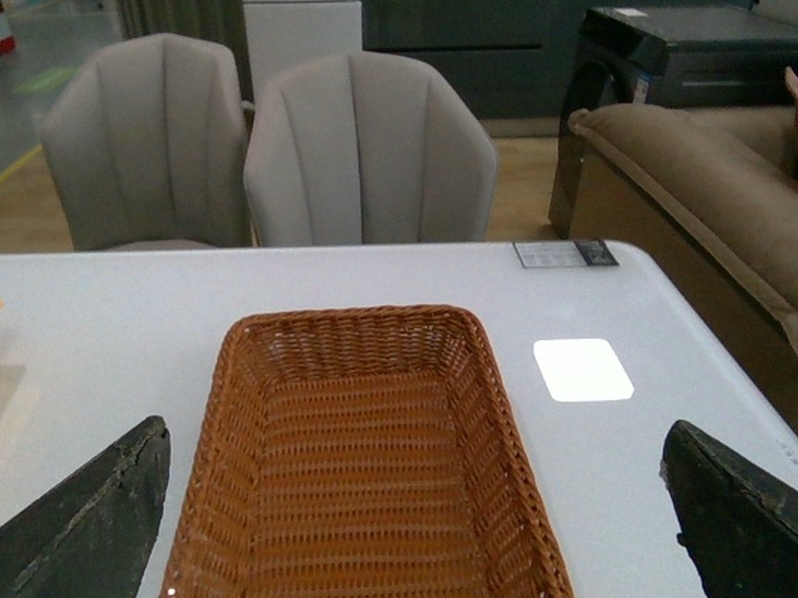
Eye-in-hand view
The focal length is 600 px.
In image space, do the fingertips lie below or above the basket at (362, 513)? In the picture, the fingertips are above the basket at (362, 513).
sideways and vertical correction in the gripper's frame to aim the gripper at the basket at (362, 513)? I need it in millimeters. The alignment correction needed for the basket at (362, 513) in the gripper's frame is 13 mm left and 307 mm down.
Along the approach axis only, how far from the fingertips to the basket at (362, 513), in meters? The approach depth from the fingertips to the basket at (362, 513) is about 0.245 m.
